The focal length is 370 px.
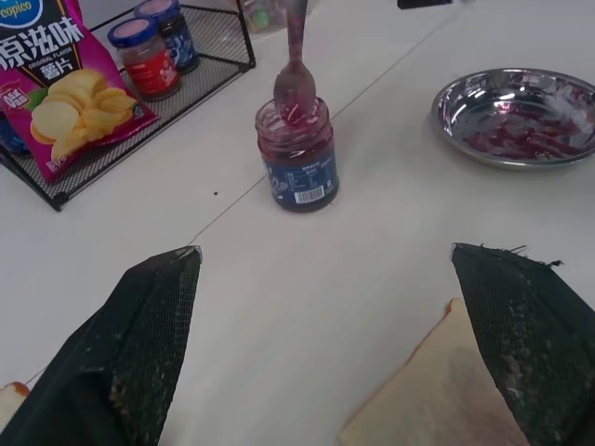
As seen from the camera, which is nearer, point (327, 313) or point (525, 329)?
point (525, 329)

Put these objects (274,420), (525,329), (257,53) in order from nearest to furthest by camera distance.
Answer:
(525,329), (274,420), (257,53)

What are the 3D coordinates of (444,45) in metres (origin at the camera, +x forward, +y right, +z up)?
(0.445, 0.180, 0.222)

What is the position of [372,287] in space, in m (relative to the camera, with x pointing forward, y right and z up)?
(0.251, 0.051, -0.042)

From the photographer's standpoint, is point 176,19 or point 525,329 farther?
point 176,19

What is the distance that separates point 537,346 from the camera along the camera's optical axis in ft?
0.223

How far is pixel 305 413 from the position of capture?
206 mm

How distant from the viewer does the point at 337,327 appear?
23.6cm

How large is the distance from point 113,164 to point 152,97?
4.53 inches

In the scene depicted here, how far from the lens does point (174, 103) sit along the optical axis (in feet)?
1.476

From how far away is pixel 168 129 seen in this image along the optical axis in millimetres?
423

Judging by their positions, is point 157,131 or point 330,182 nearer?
point 330,182

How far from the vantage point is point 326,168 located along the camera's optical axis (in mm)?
276

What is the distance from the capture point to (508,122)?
0.330 meters

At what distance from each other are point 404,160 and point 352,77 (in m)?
0.159

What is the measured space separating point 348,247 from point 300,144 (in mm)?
84

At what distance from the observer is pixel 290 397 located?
0.213 metres

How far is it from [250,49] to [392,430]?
17.42 inches

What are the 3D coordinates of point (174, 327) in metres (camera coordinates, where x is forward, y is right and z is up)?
(0.081, -0.027, -0.023)

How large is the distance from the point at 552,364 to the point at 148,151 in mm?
410

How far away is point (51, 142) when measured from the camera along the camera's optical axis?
0.350 metres

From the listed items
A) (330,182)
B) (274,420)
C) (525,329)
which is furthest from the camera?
(330,182)

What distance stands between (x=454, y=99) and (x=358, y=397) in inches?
10.97
